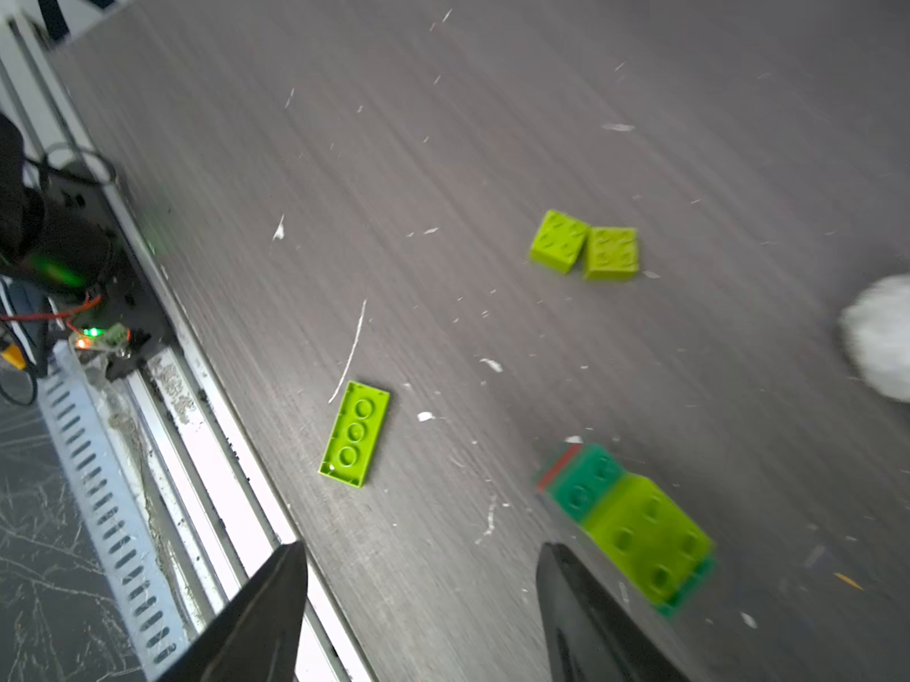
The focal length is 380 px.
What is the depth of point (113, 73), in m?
0.386
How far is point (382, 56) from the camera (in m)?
0.355
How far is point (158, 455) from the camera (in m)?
0.293
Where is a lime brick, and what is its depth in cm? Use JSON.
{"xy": [364, 403], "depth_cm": 27.8}
